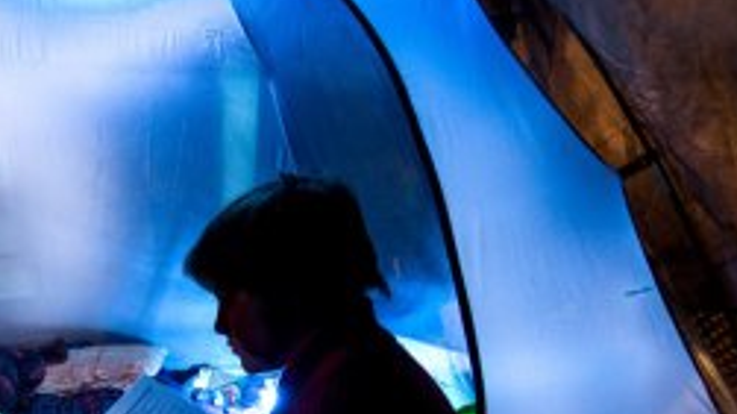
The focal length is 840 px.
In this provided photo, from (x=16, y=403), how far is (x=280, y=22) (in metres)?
1.36

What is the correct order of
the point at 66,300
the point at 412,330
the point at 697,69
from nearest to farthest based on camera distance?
the point at 697,69
the point at 412,330
the point at 66,300

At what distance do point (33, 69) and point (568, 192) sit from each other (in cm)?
166

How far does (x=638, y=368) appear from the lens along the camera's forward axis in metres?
1.66

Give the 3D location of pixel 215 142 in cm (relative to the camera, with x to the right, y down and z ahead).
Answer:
(-50, -21, 273)

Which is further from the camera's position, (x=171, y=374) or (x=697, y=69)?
(x=171, y=374)

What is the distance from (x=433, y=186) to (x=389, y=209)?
0.38 metres

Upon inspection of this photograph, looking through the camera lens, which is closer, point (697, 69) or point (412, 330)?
point (697, 69)

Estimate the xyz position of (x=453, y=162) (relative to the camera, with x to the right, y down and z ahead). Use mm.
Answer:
(168, -87, 1834)

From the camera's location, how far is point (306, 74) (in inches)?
98.8

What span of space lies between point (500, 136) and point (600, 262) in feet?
1.06

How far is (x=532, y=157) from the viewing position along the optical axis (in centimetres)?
176

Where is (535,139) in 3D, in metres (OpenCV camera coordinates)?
(0.32, -0.13, 1.75)

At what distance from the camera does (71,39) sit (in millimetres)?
2528

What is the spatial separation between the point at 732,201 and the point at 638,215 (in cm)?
19

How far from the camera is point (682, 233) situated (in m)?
1.43

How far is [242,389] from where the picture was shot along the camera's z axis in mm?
2448

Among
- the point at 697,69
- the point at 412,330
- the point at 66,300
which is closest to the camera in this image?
the point at 697,69

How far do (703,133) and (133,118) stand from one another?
1818mm

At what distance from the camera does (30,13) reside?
247cm

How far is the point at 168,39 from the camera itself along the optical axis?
2.64m

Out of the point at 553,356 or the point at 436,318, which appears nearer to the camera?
the point at 553,356

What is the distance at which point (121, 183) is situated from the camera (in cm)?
263
